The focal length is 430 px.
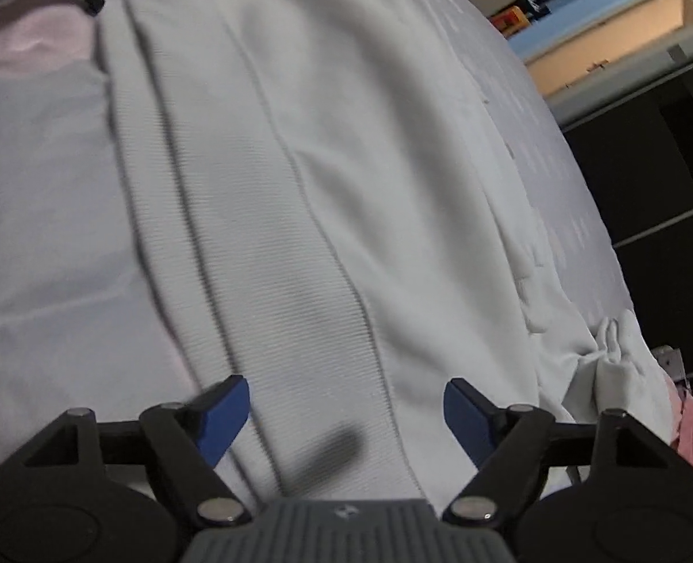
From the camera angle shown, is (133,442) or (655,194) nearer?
(133,442)

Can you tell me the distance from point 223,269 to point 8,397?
0.09m

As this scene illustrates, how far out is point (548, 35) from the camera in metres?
2.97

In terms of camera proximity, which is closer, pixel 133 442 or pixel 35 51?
pixel 133 442

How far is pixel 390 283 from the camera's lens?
0.22 metres

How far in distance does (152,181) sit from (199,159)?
0.079 feet

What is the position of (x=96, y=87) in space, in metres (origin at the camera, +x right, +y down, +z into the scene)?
(-0.103, -0.080, 0.142)

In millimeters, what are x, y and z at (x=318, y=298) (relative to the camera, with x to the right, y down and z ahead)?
(-11, 7, 177)

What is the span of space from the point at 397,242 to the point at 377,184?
0.04 m

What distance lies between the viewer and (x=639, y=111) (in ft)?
6.20

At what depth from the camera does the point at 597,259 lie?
90.1cm

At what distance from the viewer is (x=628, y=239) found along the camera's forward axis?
6.740 ft

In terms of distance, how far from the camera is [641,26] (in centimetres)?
254.0

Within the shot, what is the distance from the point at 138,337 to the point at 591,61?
4175 millimetres

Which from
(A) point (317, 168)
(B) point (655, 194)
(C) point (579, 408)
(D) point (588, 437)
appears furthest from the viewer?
(B) point (655, 194)

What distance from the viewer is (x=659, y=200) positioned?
190.6 centimetres

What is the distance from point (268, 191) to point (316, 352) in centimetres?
7.1

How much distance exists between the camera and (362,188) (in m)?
0.23

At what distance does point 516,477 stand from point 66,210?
0.15 meters

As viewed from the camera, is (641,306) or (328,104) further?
(641,306)

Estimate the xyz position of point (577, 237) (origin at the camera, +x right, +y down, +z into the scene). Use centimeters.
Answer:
(45.5, -8.8, 75.8)

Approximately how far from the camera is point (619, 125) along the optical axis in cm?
199.0

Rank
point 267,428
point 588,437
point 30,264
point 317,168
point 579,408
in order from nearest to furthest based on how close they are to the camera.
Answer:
point 588,437, point 30,264, point 267,428, point 317,168, point 579,408
